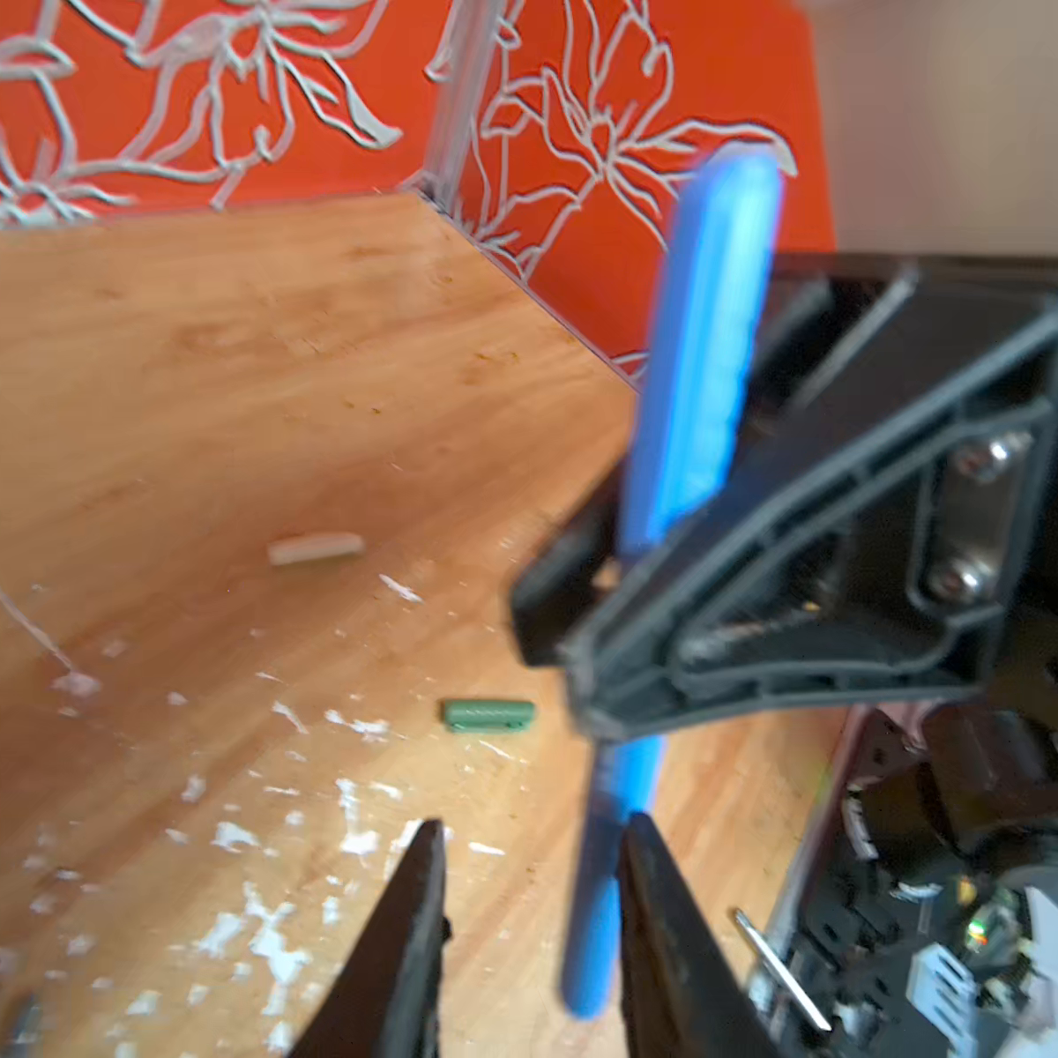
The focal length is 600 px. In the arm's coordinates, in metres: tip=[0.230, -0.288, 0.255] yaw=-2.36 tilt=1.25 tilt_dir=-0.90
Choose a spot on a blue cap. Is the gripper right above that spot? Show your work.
Blue cap: at (705, 349)
Going straight down, the gripper lands at: (329, 1024)
Error right in the image ≈ 0.000 m
Error up in the image ≈ 0.035 m
Image right, in the arm's axes = (cos(yaw), sin(yaw)) = (cos(-2.36), sin(-2.36)) = (-0.710, -0.704)
Image up, in the arm's axes = (-sin(yaw), cos(yaw)) = (0.704, -0.710)
Move = error right × image right + error up × image up = 0.000 × (-0.710, -0.704) + 0.035 × (0.704, -0.710) = (0.025, -0.025) m
New position = tip + move = (0.230, -0.288) + (0.025, -0.025) = (0.255, -0.313) m
Length of the move = √(0.025² + (-0.025)²) = 0.035 m
Lined up (within 0.02 m)? 0.035 ≥ 0.02, so no
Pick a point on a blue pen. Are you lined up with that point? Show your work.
Blue pen: at (593, 906)
Going straight down, the gripper lands at: (329, 1024)
Error right in the image ≈ 0.019 m
Error up in the image ≈ -0.003 m
Image right, in the arm's axes = (cos(yaw), sin(yaw)) = (cos(-2.36), sin(-2.36)) = (-0.710, -0.704)
Image up, in the arm's axes = (-sin(yaw), cos(yaw)) = (0.704, -0.710)
Move = error right × image right + error up × image up = 0.019 × (-0.710, -0.704) + (-0.003) × (0.704, -0.710) = (-0.016, -0.011) m
New position = tip + move = (0.230, -0.288) + (-0.016, -0.011) = (0.214, -0.299) m
Length of the move = √((-0.016)² + (-0.011)²) = 0.019 m
Lined up (within 0.02 m)? 0.019 < 0.02, so yes
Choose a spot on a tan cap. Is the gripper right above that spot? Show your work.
Tan cap: at (316, 549)
Going straight down, the gripper lands at: (329, 1024)
Error right in the image ≈ -0.058 m
Error up in the image ≈ 0.221 m
Image right, in the arm's axes = (cos(yaw), sin(yaw)) = (cos(-2.36), sin(-2.36)) = (-0.710, -0.704)
Image up, in the arm's axes = (-sin(yaw), cos(yaw)) = (0.704, -0.710)
Move = error right × image right + error up × image up = -0.058 × (-0.710, -0.704) + 0.221 × (0.704, -0.710) = (0.197, -0.116) m
New position = tip + move = (0.230, -0.288) + (0.197, -0.116) = (0.427, -0.404) m
Length of the move = √(0.197² + (-0.116)²) = 0.229 m
Lined up (within 0.02 m)? 0.229 ≥ 0.02, so no
